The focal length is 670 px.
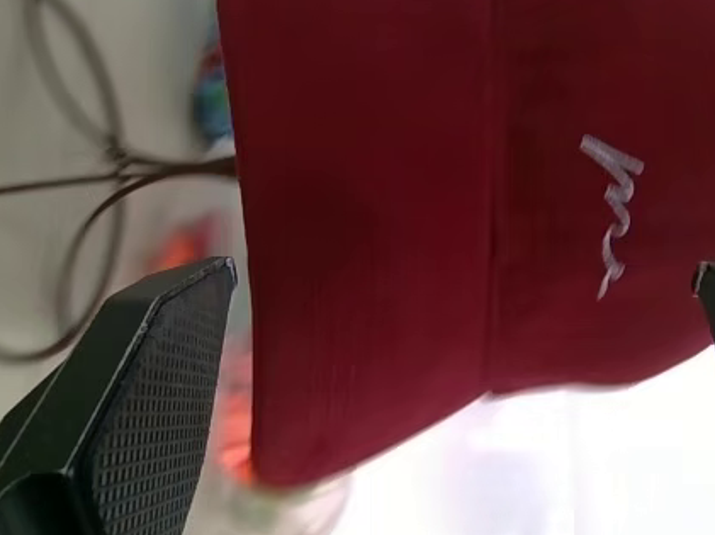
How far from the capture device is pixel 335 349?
14.7 centimetres

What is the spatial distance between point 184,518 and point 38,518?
1.05 inches

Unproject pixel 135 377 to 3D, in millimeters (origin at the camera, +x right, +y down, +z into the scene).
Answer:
(-22, 11, 67)

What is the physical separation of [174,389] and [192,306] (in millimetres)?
12

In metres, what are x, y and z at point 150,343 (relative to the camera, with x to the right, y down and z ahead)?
(-0.022, 0.008, 0.071)

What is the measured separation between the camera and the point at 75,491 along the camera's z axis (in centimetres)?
5.9

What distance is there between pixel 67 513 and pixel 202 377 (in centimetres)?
3.2

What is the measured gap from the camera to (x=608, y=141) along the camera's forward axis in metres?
0.158

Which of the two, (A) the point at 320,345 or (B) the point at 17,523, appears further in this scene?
(A) the point at 320,345

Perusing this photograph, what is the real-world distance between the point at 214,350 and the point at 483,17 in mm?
100

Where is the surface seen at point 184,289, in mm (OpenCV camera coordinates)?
(-21, 3, 82)

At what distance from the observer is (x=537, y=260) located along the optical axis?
16.0 cm

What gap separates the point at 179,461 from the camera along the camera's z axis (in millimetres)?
80

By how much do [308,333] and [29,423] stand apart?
0.277 feet

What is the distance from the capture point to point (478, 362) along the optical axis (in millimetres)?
166

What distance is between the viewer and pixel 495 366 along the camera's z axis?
0.167 m

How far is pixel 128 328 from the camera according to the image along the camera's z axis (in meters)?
0.072

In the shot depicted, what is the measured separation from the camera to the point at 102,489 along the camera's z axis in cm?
6.2

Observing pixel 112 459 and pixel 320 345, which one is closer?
pixel 112 459
